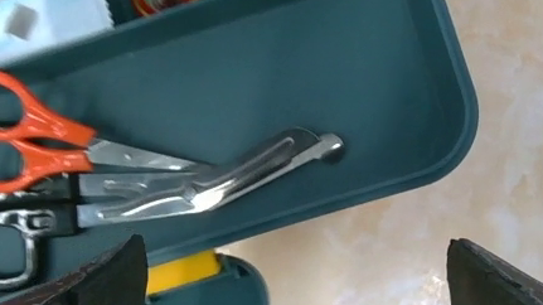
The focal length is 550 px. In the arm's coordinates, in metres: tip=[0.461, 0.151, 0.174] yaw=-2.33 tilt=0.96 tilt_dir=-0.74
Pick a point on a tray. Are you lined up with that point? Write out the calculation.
Tray: at (311, 44)
Where the gripper would land if lowered straight down: (309, 236)
Gap right in the picture ≈ 0.003 m
Gap up in the picture ≈ 0.072 m
Picture right, in the arm's axes = (cos(yaw), sin(yaw)) = (cos(-2.33), sin(-2.33)) = (-0.688, -0.725)
Picture up, in the arm's axes = (-sin(yaw), cos(yaw)) = (0.725, -0.688)
Move = gap right × picture right + gap up × picture up = 0.003 × (-0.688, -0.725) + 0.072 × (0.725, -0.688) = (0.050, -0.052) m
Goal = tip + move = (0.461, 0.151) + (0.050, -0.052) = (0.511, 0.099) m
Length of the move = √(0.050² + (-0.052)²) = 0.072 m
Lined up (within 0.02 m)? 0.072 ≥ 0.02, so no
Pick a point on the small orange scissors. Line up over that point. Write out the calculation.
Small orange scissors: at (48, 163)
Where the gripper would land if lowered straight down: (309, 236)
Gap right in the picture ≈ -0.088 m
Gap up in the picture ≈ 0.028 m
Picture right, in the arm's axes = (cos(yaw), sin(yaw)) = (cos(-2.33), sin(-2.33)) = (-0.688, -0.725)
Picture up, in the arm's axes = (-sin(yaw), cos(yaw)) = (0.725, -0.688)
Move = gap right × picture right + gap up × picture up = -0.088 × (-0.688, -0.725) + 0.028 × (0.725, -0.688) = (0.081, 0.045) m
Goal = tip + move = (0.461, 0.151) + (0.081, 0.045) = (0.542, 0.196) m
Length of the move = √(0.081² + 0.045²) = 0.093 m
Lined up already (within 0.02 m)? 0.093 ≥ 0.02, so no
